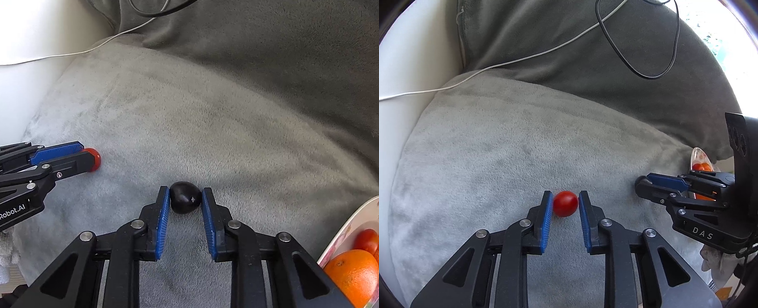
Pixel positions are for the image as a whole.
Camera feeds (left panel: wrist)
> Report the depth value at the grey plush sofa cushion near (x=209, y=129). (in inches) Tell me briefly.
It's 5.9 in away.
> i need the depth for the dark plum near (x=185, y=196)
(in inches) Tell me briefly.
Its depth is about 4.7 in.
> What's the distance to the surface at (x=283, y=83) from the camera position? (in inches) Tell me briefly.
The depth is 6.0 in.
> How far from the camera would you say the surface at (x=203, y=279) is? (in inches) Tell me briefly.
About 4.4 in from the camera.
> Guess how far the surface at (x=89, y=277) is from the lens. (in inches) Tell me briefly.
I'd estimate 1.8 in.
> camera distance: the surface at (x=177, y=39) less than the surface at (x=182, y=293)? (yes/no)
no
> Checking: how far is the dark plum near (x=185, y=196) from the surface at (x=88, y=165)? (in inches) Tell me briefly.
Roughly 3.5 in in a straight line.
